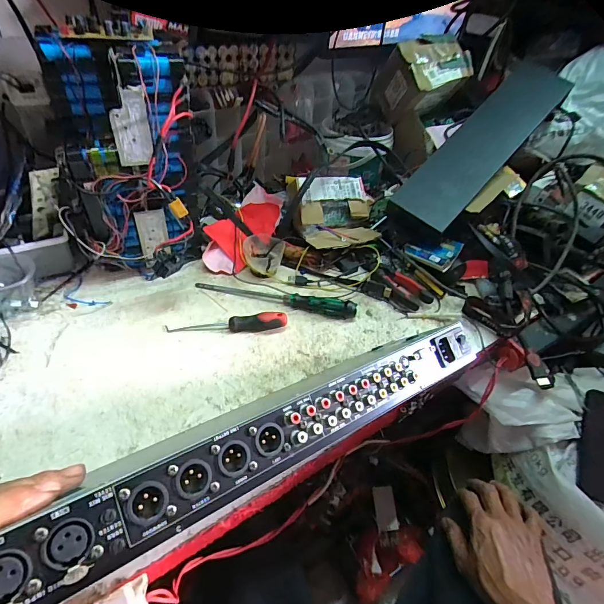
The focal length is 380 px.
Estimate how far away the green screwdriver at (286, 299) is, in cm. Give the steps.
Edge pixels: (195, 287), (356, 307)
Real span parallel to the image plane ≈ 23.8 cm
Apparent span = √((356 - 195)² + (307 - 287)²) = 162 px
Depth = focal length · real span / apparent span = 380 · 23.8 / 162 = 55.8 cm
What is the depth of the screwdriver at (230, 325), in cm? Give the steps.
Edge pixels: (167, 332), (287, 319)
Real span parallel to the image plane ≈ 16.2 cm
Apparent span = √((287 - 167)² + (332 - 319)²) = 121 px
Depth = focal length · real span / apparent span = 380 · 16.2 / 121 = 50.9 cm
